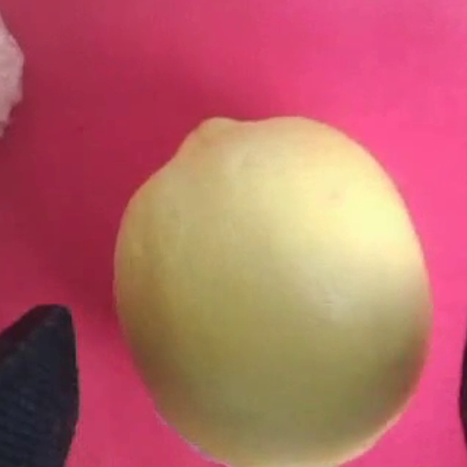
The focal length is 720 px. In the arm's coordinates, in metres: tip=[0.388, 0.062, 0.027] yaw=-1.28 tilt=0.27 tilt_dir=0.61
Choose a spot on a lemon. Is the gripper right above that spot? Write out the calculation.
Lemon: pixel (270, 275)
Where the gripper would land: (276, 359)
Gap right in the image: about -0.001 m
Gap up in the image: about 0.018 m
Image right, in the arm's axes = (cos(yaw), sin(yaw)) = (cos(-1.28), sin(-1.28)) = (0.287, -0.958)
Image up, in the arm's axes = (-sin(yaw), cos(yaw)) = (0.958, 0.287)
Move = gap right * image right + gap up * image up = -0.001 * (0.287, -0.958) + 0.018 * (0.958, 0.287) = (0.017, 0.006) m
New position = tip + move = (0.388, 0.062) + (0.017, 0.006) = (0.405, 0.068) m
Length of the move = sqrt(0.017^2 + 0.006^2) = 0.018 m
Lined up (within 0.02 m)? 0.018 < 0.02, so yes
